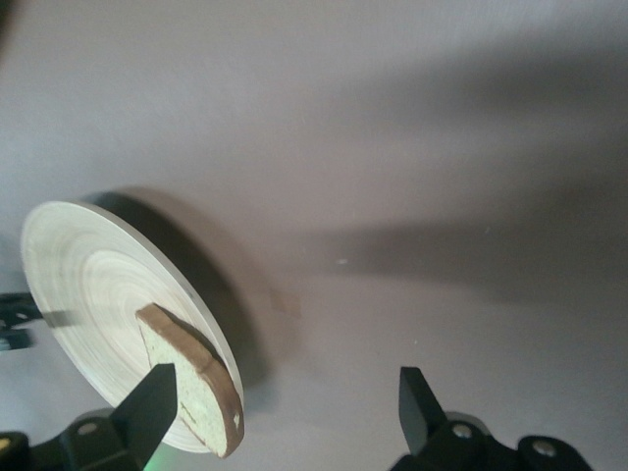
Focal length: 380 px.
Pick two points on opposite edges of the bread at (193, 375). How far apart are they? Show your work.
Real span ≈ 15.2 cm
Endpoints: (156, 305), (233, 450)
Apparent span = √((233 - 156)² + (450 - 305)²) = 164 px
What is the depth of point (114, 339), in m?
0.45
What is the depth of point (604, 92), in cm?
15.9
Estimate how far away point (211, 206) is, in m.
0.30
